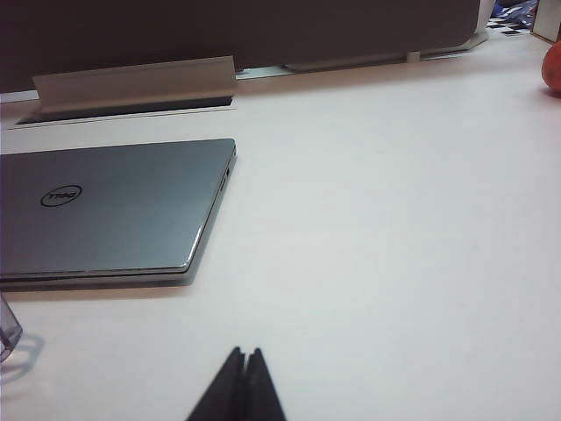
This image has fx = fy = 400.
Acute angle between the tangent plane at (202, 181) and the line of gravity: 90 deg
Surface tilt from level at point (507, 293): 0 deg
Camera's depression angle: 34 deg
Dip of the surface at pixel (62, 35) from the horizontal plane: 86 deg
